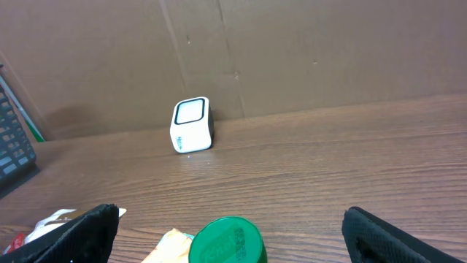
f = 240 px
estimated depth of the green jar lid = 20.4 centimeters
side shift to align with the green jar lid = Left: 0.3 centimeters
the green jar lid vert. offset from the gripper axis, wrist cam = Down: 10.1 centimeters
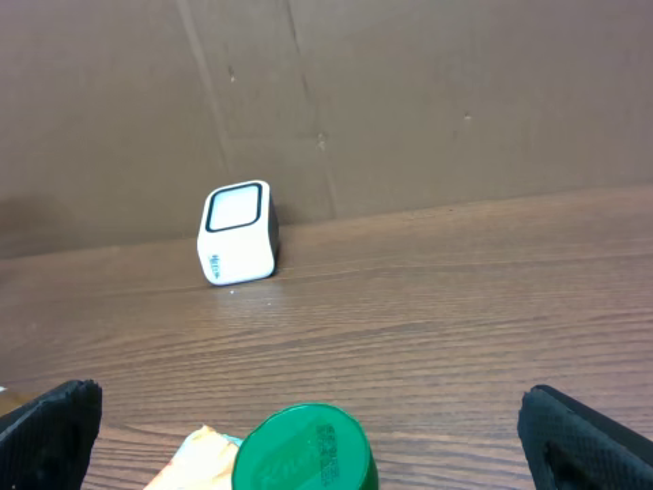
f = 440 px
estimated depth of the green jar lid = 20.4 centimeters
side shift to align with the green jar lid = Left: 0.3 centimeters
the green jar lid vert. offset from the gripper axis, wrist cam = Down: 10.1 centimeters
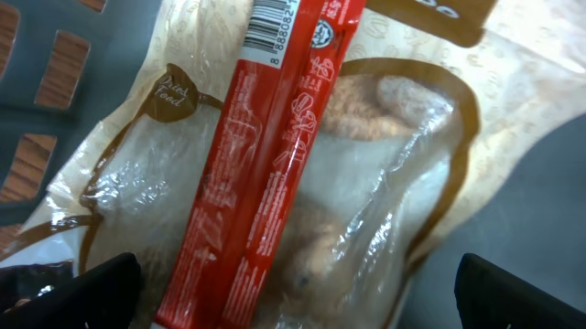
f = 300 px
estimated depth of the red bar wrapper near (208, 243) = 8.2 centimeters
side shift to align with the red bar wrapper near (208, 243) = Left: 2.3 centimeters
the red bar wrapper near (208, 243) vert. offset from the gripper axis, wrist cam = Up: 1.7 centimeters
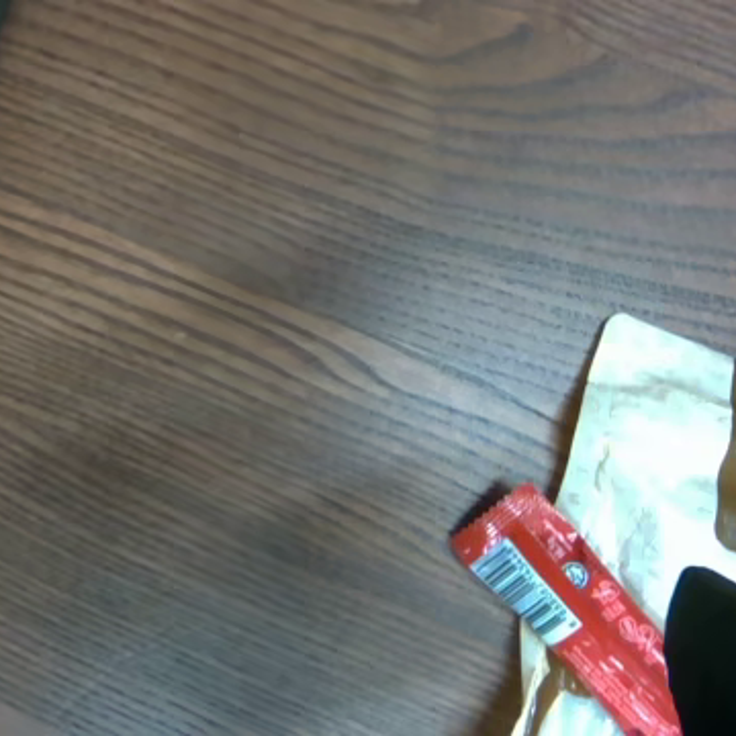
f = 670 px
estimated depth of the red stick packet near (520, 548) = 20.6 centimeters
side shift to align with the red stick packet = Right: 6.7 centimeters
